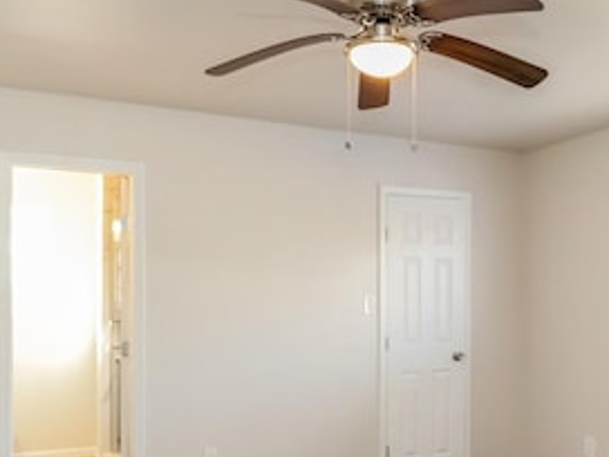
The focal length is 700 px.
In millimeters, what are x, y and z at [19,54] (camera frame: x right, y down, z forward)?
(-1276, -775, 3398)

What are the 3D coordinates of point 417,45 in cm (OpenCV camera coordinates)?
(38, -59, 229)

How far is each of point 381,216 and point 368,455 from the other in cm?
162

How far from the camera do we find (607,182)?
436cm

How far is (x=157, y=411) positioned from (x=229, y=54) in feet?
6.91

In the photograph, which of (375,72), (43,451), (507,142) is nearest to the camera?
(375,72)

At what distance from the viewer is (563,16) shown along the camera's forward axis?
2.63m

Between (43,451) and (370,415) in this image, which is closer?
(370,415)

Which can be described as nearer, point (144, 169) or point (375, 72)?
point (375, 72)

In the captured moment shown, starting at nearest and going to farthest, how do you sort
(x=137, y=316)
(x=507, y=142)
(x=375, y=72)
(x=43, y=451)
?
(x=375, y=72), (x=137, y=316), (x=507, y=142), (x=43, y=451)

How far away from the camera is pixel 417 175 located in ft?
16.0

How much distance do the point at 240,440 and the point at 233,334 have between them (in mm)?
649

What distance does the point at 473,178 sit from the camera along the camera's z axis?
5.05 m

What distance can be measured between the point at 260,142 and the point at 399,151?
39.2 inches

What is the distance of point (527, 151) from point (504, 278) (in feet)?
3.18

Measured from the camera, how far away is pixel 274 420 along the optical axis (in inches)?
172

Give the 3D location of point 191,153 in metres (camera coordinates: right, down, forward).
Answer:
(-0.66, -0.44, 4.32)

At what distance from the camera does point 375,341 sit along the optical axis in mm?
4673

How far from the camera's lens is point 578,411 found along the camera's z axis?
4492mm

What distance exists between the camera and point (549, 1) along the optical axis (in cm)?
250

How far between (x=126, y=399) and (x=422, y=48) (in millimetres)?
2881

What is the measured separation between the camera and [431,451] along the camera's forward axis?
4.78 m

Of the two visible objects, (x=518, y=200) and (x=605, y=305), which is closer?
(x=605, y=305)
